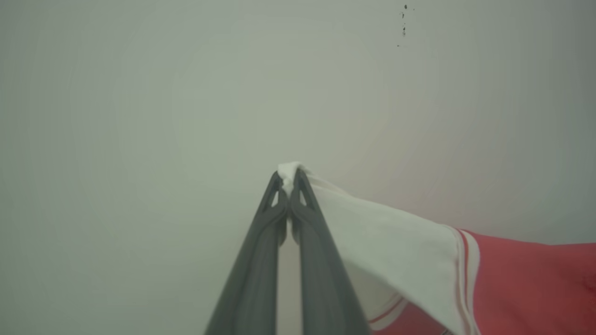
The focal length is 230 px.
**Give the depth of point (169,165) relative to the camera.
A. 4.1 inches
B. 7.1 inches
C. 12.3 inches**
C. 12.3 inches

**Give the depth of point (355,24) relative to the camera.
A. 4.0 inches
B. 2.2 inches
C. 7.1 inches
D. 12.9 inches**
D. 12.9 inches

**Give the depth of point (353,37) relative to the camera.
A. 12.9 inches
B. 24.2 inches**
A. 12.9 inches

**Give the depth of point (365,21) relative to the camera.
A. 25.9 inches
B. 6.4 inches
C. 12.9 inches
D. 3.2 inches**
C. 12.9 inches

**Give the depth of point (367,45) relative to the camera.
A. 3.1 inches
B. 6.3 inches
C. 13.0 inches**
C. 13.0 inches

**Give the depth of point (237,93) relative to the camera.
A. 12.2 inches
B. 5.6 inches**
A. 12.2 inches

